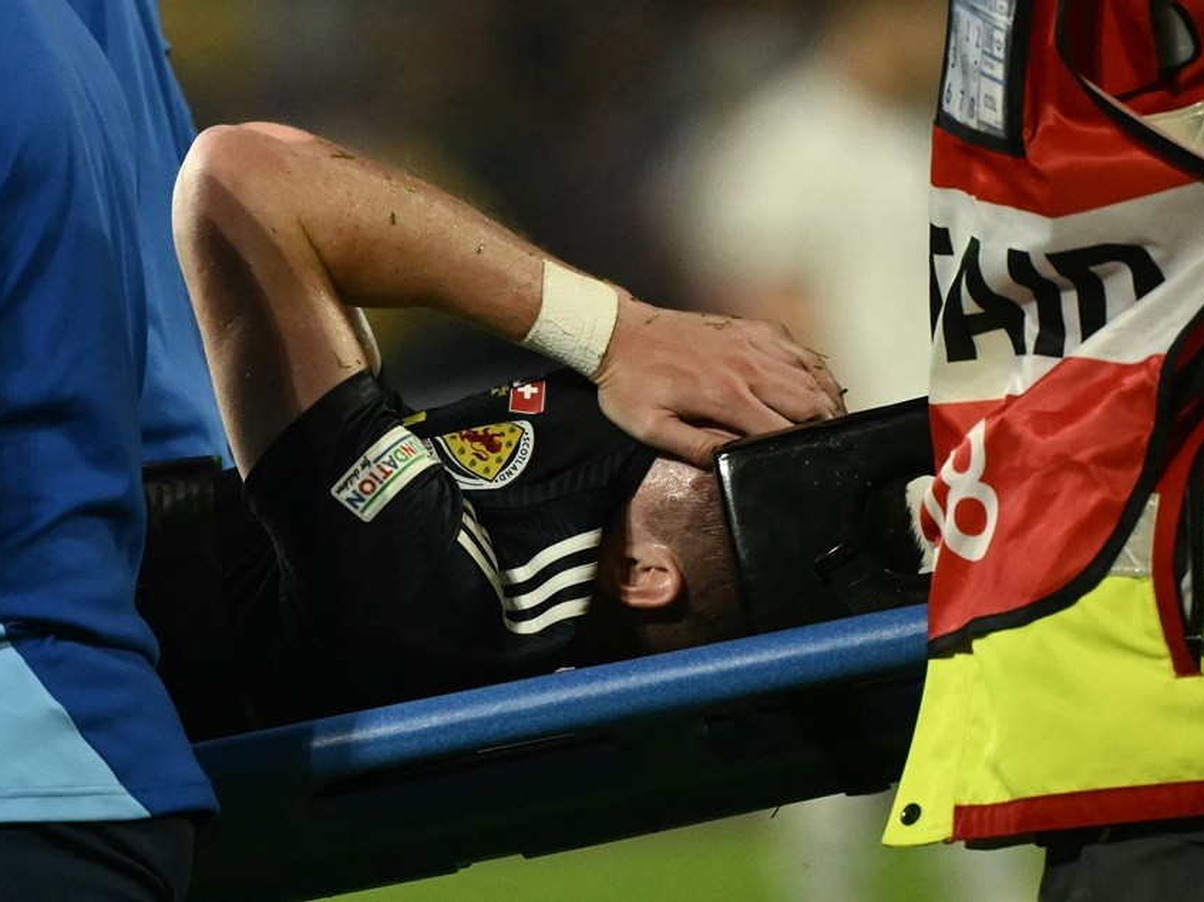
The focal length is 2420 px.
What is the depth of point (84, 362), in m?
1.214
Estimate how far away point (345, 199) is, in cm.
163.7
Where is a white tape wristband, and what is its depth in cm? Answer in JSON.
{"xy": [574, 319], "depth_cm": 168.9}
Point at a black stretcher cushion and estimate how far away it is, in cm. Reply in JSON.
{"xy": [827, 515], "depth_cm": 159.2}
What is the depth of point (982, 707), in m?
1.179
